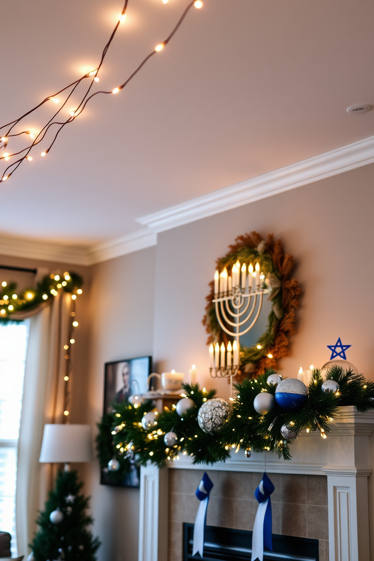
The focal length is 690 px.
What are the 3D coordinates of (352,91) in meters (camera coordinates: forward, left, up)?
(3.09, -0.75, 0.86)

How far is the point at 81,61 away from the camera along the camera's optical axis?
2.86 metres

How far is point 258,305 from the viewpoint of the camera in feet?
13.6

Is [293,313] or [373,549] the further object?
[293,313]

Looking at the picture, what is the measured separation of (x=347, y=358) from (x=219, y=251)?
4.21ft

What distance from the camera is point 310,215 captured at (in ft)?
12.8

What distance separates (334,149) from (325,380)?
50.8 inches

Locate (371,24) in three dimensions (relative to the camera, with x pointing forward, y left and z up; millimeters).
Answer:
(2563, -695, 967)

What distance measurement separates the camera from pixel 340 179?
377 cm

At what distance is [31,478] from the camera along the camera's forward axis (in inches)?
216

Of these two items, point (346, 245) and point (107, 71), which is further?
point (346, 245)

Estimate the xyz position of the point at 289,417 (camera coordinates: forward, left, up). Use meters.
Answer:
(3.19, -0.47, -0.63)

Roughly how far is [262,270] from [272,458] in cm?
106

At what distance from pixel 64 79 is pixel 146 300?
2.62m

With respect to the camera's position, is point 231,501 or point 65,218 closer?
point 231,501

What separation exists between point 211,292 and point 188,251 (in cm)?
44

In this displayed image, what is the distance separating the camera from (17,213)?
5011mm

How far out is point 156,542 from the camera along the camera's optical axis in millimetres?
4325

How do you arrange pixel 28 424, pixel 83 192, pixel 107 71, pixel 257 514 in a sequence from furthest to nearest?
pixel 28 424, pixel 83 192, pixel 257 514, pixel 107 71

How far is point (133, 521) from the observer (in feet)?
16.9

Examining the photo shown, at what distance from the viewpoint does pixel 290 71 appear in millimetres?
2927

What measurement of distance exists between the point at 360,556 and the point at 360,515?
0.57ft

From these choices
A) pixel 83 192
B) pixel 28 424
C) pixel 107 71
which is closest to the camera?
pixel 107 71
